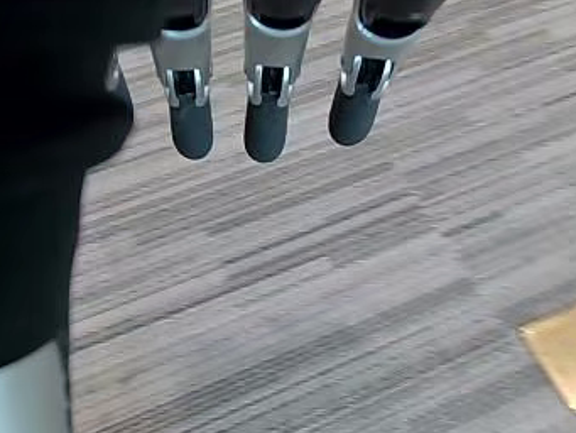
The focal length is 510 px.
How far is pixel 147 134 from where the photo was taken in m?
0.758

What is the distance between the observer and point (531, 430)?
2.094 feet

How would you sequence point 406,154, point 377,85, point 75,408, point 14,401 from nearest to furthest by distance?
point 14,401
point 377,85
point 75,408
point 406,154

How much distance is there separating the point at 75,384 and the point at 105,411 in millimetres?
51

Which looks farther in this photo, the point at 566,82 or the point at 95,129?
the point at 566,82

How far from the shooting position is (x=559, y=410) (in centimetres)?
65.4

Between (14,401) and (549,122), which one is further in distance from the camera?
(549,122)

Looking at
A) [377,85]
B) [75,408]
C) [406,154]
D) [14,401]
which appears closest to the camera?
[14,401]

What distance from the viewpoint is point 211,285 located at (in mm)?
671

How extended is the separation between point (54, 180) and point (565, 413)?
735 millimetres

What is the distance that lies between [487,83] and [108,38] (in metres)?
0.890

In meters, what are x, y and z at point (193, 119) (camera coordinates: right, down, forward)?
(-0.033, -0.033, 0.179)

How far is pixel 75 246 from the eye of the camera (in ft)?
0.287

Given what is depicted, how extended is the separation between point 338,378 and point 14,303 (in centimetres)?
60.1

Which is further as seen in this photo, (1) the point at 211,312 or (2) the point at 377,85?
(1) the point at 211,312

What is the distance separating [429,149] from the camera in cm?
80.8

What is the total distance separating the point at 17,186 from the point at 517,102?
90.1 centimetres

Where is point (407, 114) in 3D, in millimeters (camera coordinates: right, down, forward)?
(180, -153, 831)

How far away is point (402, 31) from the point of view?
0.138 m

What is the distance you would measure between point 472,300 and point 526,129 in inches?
11.87

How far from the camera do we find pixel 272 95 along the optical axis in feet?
0.609

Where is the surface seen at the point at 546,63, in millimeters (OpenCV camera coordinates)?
(410, -240, 907)

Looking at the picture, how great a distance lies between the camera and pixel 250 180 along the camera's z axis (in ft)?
2.453
